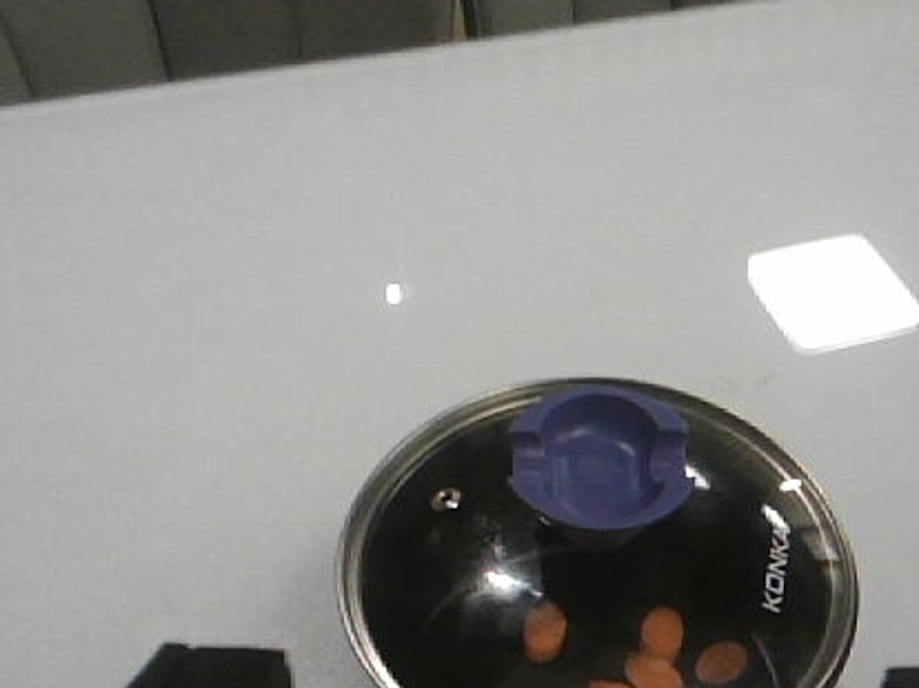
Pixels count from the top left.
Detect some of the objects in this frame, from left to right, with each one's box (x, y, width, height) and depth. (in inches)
- orange oval piece: [522, 599, 46, 65]; 17.2 in
- orange oval piece: [639, 606, 45, 58]; 17.2 in
- orange oval piece: [695, 639, 55, 47]; 16.9 in

